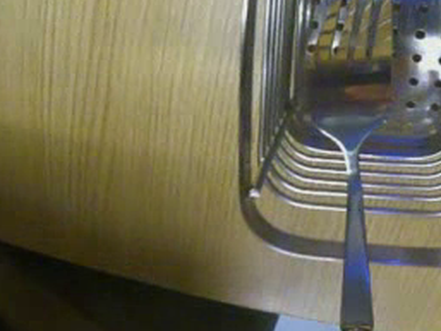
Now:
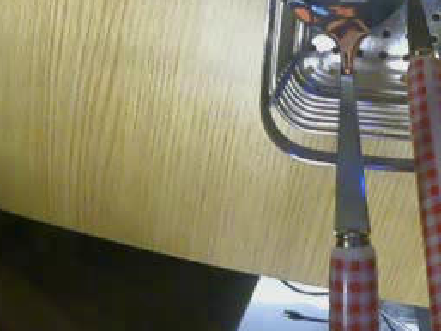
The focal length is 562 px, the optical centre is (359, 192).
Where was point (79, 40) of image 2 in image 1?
[70, 78]
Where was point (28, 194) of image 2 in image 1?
[32, 227]
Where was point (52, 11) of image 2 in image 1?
[40, 48]
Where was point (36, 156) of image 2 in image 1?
[38, 192]
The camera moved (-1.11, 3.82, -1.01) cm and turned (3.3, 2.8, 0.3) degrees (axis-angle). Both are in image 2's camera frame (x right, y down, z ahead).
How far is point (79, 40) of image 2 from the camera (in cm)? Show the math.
Same point in image 1: (70, 78)
Lens distortion: too large to triangulate
Depth by eye ≈ 24.1 cm
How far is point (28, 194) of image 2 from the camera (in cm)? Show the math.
Same point in image 1: (32, 227)
Lens distortion: too large to triangulate
Depth by eye ≈ 27.8 cm
